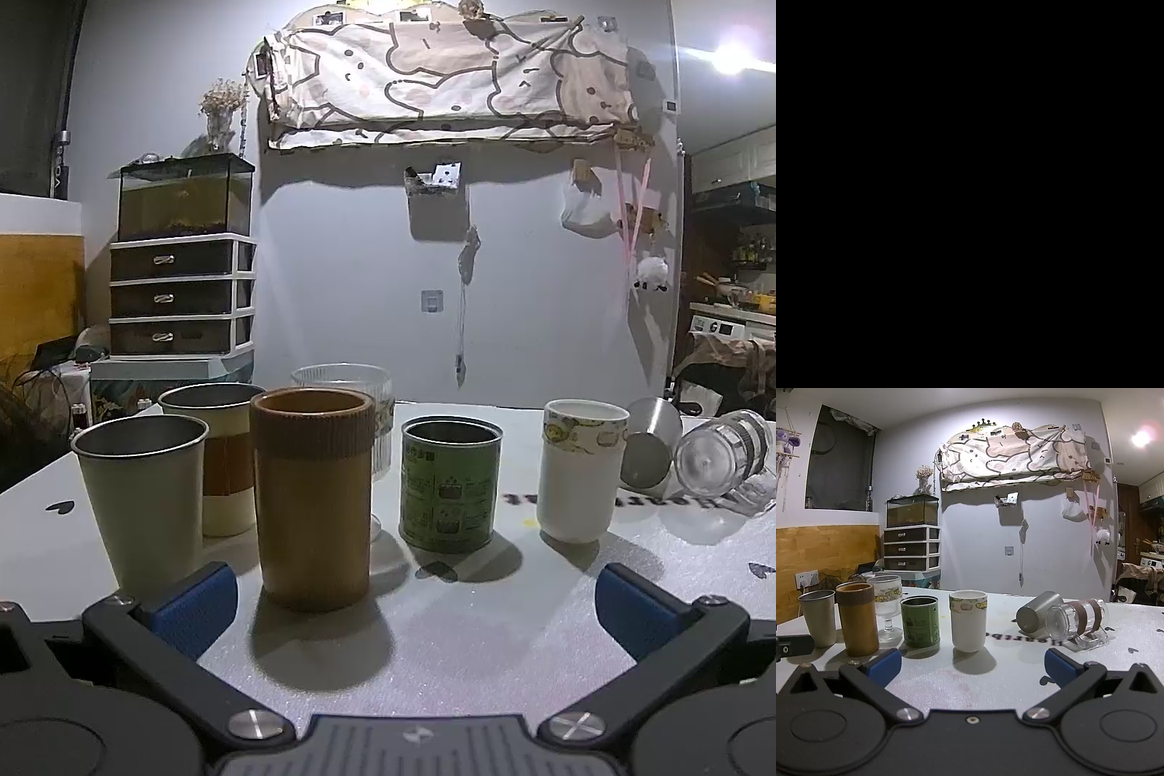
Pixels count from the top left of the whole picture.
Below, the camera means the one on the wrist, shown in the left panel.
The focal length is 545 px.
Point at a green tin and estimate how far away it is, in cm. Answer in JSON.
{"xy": [449, 484], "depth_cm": 37.3}
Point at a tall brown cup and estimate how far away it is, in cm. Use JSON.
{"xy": [312, 494], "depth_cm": 29.0}
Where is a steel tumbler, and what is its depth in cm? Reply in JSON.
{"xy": [142, 494], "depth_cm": 26.3}
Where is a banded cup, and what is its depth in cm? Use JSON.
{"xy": [222, 463], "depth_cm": 36.6}
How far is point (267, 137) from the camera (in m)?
1.210
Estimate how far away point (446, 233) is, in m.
1.300
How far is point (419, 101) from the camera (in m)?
1.160
